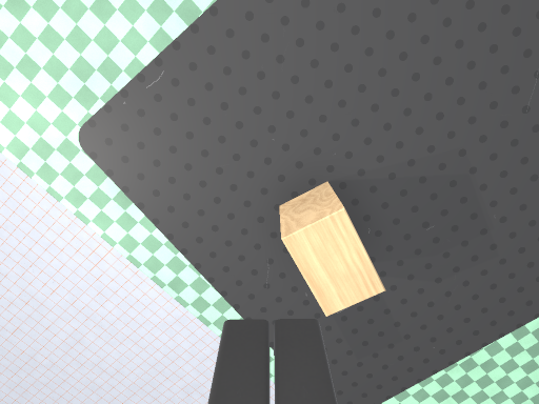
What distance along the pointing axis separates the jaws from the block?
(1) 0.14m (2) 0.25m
1
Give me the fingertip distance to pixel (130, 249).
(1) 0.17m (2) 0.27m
2
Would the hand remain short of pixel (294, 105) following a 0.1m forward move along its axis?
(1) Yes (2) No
1
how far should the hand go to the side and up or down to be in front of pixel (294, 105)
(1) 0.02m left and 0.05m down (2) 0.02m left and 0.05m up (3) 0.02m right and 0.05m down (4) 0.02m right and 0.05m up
4
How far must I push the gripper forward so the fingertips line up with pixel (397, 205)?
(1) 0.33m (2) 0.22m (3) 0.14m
2
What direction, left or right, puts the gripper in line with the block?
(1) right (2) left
1
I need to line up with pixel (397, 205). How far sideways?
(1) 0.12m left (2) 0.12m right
2
